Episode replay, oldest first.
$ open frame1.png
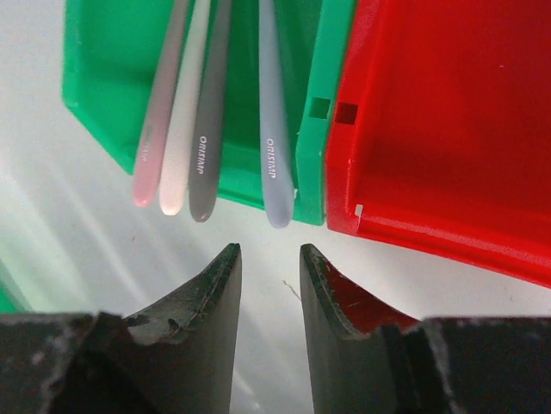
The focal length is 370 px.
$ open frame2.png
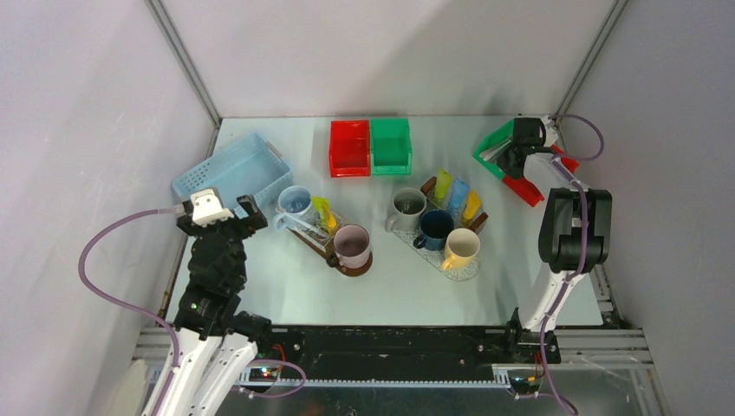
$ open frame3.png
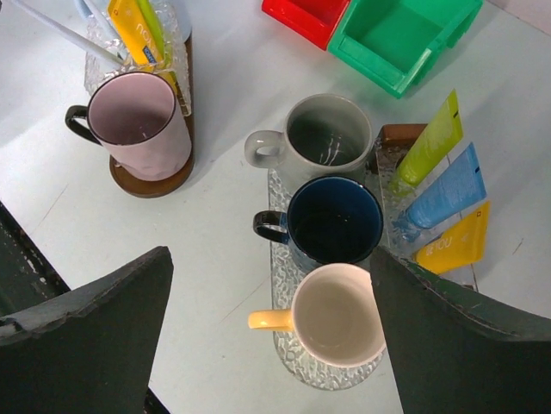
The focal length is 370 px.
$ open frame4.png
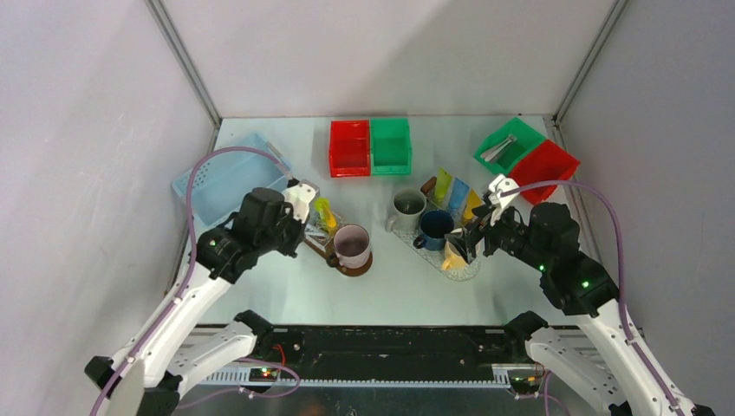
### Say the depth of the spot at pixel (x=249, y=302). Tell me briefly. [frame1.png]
Close to 244 mm.

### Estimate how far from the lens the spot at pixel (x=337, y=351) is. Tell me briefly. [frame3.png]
Around 318 mm.

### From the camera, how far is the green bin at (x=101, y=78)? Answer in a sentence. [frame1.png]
The green bin at (x=101, y=78) sits about 172 mm away.

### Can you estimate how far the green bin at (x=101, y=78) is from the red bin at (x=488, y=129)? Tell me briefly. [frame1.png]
Roughly 187 mm.

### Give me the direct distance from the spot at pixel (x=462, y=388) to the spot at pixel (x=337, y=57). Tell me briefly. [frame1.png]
roughly 114 mm

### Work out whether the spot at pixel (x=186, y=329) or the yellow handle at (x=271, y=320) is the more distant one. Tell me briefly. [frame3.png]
The spot at pixel (x=186, y=329), I'd say.

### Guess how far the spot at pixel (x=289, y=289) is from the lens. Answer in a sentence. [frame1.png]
I'd say 233 mm.

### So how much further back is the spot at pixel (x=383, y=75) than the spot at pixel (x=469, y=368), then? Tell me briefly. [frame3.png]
Around 391 mm deeper.

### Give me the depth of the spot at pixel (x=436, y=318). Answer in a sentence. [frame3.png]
I'd say 90 mm.

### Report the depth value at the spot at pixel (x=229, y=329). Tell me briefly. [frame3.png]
Estimated at 384 mm.

